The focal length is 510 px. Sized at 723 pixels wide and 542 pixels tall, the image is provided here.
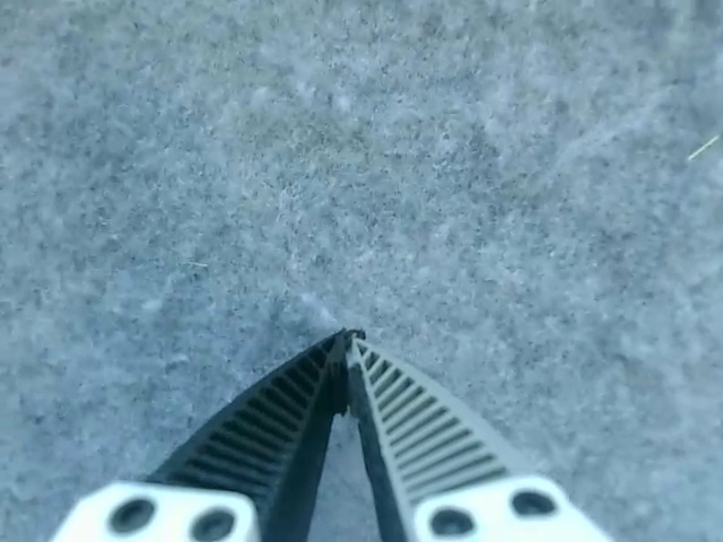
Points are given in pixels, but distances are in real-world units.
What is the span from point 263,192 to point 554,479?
0.347ft

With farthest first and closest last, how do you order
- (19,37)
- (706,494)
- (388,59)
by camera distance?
(19,37), (388,59), (706,494)

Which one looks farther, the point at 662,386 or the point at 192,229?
the point at 192,229

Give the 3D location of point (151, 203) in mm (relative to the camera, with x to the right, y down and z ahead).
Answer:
(-62, -20, 151)

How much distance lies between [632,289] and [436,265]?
47mm

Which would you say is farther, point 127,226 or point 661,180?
point 127,226

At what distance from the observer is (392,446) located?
0.088m

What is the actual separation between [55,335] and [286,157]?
0.088 metres

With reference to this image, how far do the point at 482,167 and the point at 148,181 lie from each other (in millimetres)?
96

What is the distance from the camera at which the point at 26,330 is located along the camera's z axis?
0.510ft

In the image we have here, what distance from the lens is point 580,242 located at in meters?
0.128

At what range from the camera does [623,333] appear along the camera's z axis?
124 mm

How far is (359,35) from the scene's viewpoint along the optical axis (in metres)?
0.143

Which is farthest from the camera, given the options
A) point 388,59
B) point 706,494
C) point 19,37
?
point 19,37

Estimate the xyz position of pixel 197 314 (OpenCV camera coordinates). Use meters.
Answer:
(-0.047, 0.012, 0.145)

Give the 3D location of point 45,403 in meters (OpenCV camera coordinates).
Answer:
(-0.094, 0.040, 0.152)

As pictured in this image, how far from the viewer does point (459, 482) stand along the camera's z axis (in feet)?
0.256

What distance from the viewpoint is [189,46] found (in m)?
0.153

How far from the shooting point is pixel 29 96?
0.532ft

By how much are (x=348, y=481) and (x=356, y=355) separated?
0.123 ft

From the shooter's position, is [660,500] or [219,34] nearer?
[660,500]

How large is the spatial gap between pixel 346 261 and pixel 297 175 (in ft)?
0.092

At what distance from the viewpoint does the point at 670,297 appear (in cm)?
12.3
